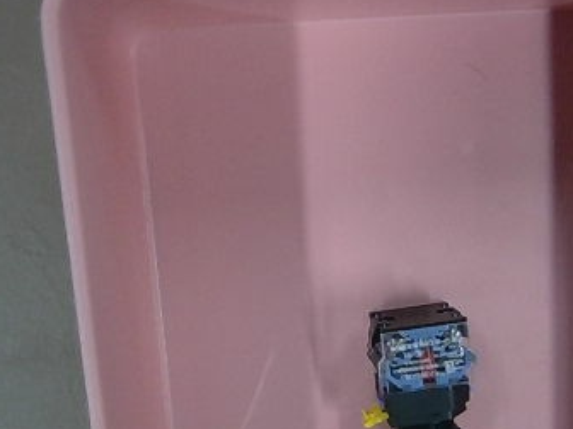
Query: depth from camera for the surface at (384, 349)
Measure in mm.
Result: 286 millimeters
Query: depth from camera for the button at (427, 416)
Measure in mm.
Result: 289 millimeters
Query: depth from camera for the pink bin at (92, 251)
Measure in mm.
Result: 213 millimeters
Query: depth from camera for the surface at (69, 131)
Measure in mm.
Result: 196 millimeters
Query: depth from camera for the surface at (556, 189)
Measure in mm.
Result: 307 millimeters
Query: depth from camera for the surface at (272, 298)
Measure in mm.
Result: 304 millimeters
